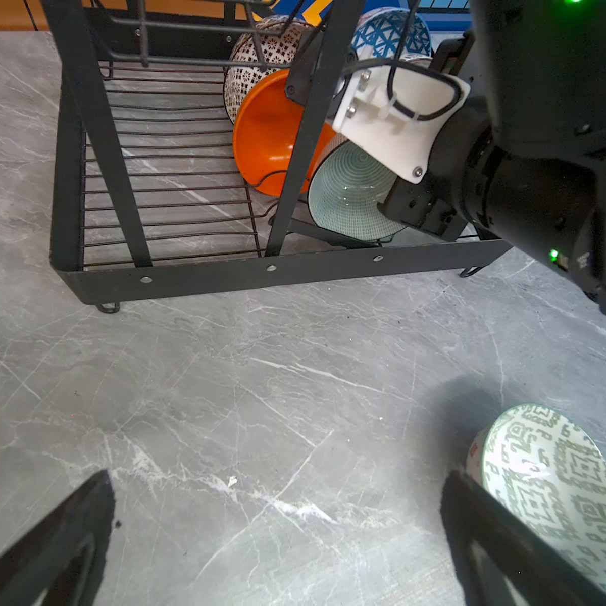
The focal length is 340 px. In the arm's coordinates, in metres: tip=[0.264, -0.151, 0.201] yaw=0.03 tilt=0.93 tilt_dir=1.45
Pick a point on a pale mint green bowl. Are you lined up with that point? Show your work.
Pale mint green bowl: pixel (348, 193)
Where the gripper would land if lowered vertically: (229, 481)
Error right in the picture ≈ 0.082 m
Error up in the picture ≈ 0.202 m
Picture right, in the arm's axes = (cos(yaw), sin(yaw)) = (cos(0.03), sin(0.03)) = (1.000, 0.030)
Picture up, in the arm's axes = (-sin(yaw), cos(yaw)) = (-0.030, 1.000)
Move = error right × picture right + error up × picture up = 0.082 × (1.000, 0.030) + 0.202 × (-0.030, 1.000) = (0.076, 0.204) m
New position = tip + move = (0.264, -0.151) + (0.076, 0.204) = (0.340, 0.053) m
Length of the move = √(0.076² + 0.204²) = 0.218 m
Lined up (within 0.02 m)? 0.218 ≥ 0.02, so no
